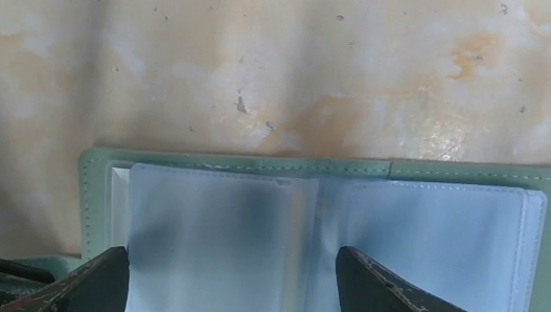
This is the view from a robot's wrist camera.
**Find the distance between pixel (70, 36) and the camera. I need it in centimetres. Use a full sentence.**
Relative to the camera, pixel (70, 36) sits at a depth of 14.7 cm.

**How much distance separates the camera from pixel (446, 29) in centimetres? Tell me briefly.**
Pixel (446, 29) sits 14.4 cm from the camera.

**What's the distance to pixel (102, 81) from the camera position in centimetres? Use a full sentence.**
From where the picture was taken, pixel (102, 81) is about 14.9 cm away.

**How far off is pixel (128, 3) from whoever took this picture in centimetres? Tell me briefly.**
Pixel (128, 3) has a depth from the camera of 14.5 cm.

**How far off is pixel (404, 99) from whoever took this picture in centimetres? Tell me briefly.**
In camera coordinates, pixel (404, 99) has a depth of 14.7 cm.

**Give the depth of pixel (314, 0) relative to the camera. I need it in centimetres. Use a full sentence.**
The distance between the camera and pixel (314, 0) comes out to 14.4 cm.

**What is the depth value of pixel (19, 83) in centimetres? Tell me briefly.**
From the lens, pixel (19, 83) is about 15.0 cm away.

